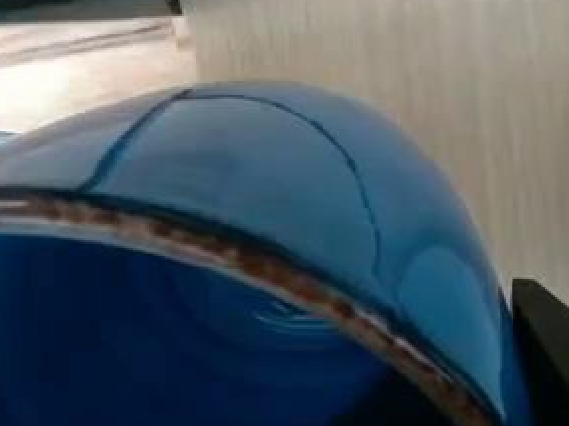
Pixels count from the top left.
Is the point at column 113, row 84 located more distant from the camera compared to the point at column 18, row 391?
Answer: Yes.
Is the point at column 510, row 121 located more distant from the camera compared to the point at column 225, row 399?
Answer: Yes.
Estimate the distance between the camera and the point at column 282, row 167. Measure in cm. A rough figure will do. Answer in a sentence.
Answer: Seen from the camera, the point at column 282, row 167 lies at a depth of 8cm.
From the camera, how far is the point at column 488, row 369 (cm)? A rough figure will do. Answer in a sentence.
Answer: The estimated depth of the point at column 488, row 369 from the camera is 7cm.
